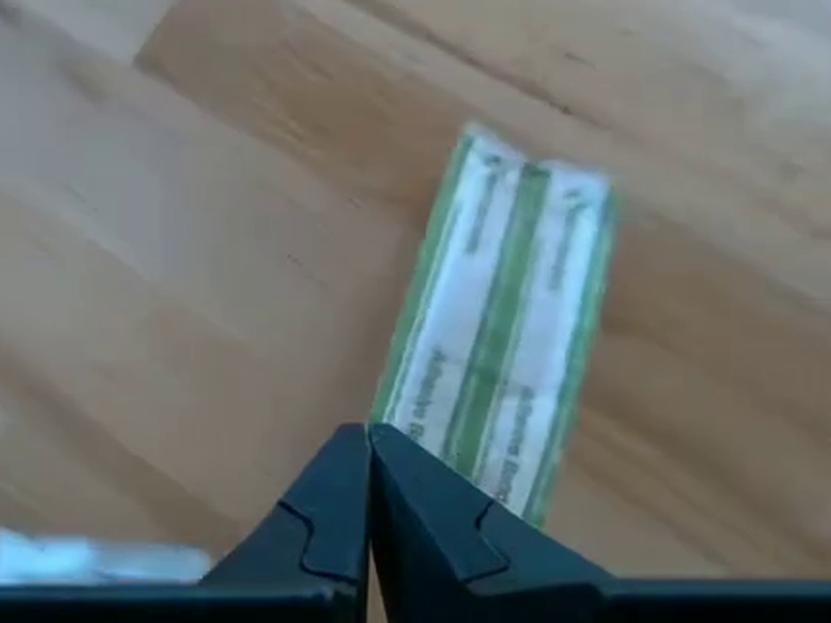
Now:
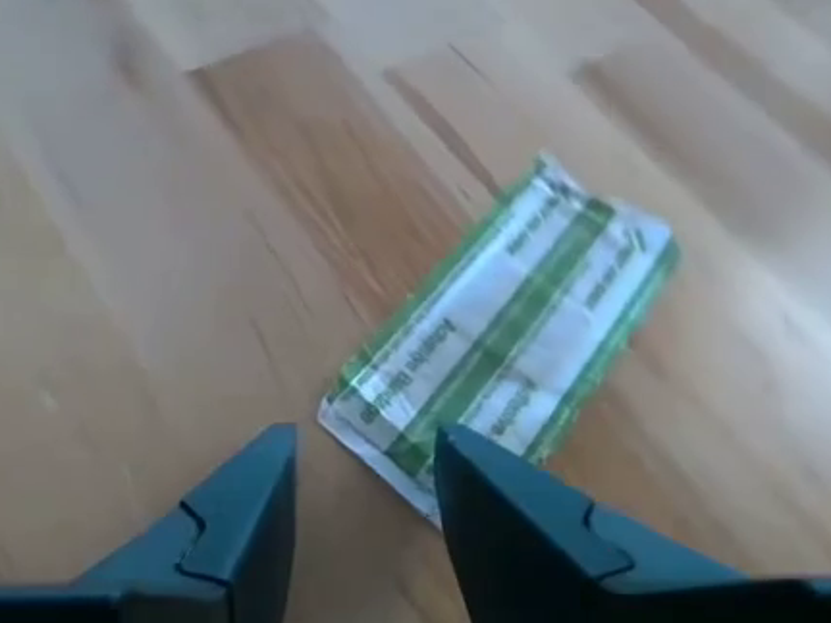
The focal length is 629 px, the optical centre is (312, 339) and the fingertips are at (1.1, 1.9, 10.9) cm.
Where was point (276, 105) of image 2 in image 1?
[215, 50]
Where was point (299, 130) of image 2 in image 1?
[247, 67]
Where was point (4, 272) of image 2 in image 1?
[92, 305]
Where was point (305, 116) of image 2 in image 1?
[245, 49]
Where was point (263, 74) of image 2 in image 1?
[190, 25]
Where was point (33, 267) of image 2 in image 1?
[109, 290]
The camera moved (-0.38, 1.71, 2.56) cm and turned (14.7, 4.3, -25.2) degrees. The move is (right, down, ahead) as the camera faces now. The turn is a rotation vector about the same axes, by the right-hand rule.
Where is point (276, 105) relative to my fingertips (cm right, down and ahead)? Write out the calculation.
Same point in image 1: (215, 50)
Lens distortion: small
With the camera's turn undone = (215, 50) rotated by (-14.7, -4.3, 25.2) degrees = (267, 201)
Parallax in y = 201 - 105 = 96 px
Pixels from centre = 201 - 339 = -138 px
Depth = (focal length * move down - pixels from centre * move ahead) / parallax = (629 * 1.71 - (-138) * 2.56) / 96 = (1075.59 - (-353.28)) / 96 = 1428.87 / 96 = 14.9 cm
Right of the camera = (x - centre x) * depth / focal length = (276 - 312) * 14.9 / 629 = -0.9 cm
Down from the camera = (y - centre y) * depth / focal length = (105 - 339) * 14.9 / 629 = -5.5 cm
Offset = (right, down, depth) - fingertips = (-0.9, -5.5, 14.9) - (1.1, 1.9, 10.9) = (-2.0, -7.4, 4.0) cm
Would the fingertips close on that exact spot? no
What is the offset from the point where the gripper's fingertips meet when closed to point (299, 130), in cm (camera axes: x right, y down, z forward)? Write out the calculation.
Same point in image 1: (247, 67)
Lens distortion: small
With the camera's turn undone = (247, 67) rotated by (-14.7, -4.3, 25.2) degrees = (287, 226)
Parallax in y = 226 - 130 = 96 px
Pixels from centre = 226 - 339 = -113 px
Depth = (focal length * move down - pixels from centre * move ahead) / parallax = (629 * 1.71 - (-113) * 2.56) / 96 = (1075.59 - (-289.28)) / 96 = 1364.87 / 96 = 14.2 cm
Right of the camera = (x - centre x) * depth / focal length = (299 - 312) * 14.2 / 629 = -0.3 cm
Down from the camera = (y - centre y) * depth / focal length = (130 - 339) * 14.2 / 629 = -4.7 cm
Offset = (right, down, depth) - fingertips = (-0.3, -4.7, 14.2) - (1.1, 1.9, 10.9) = (-1.4, -6.6, 3.3) cm
Would the fingertips close on that exact spot? no
